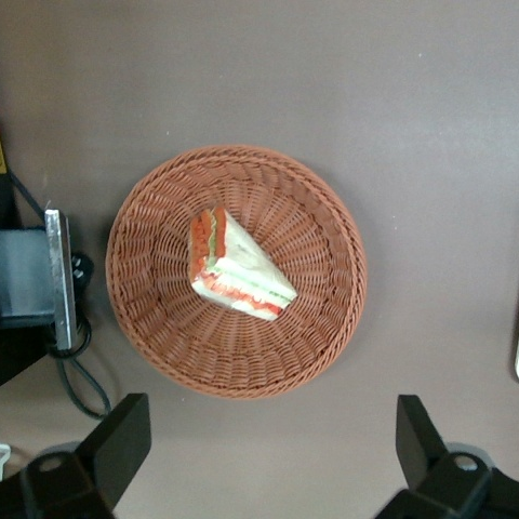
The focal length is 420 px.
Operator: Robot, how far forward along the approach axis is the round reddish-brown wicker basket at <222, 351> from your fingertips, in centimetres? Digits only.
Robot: 35.9
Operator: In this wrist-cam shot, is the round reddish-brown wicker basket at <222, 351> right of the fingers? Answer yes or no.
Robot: no
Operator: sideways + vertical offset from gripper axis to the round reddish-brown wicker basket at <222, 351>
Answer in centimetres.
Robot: left by 9.6 and down by 12.0
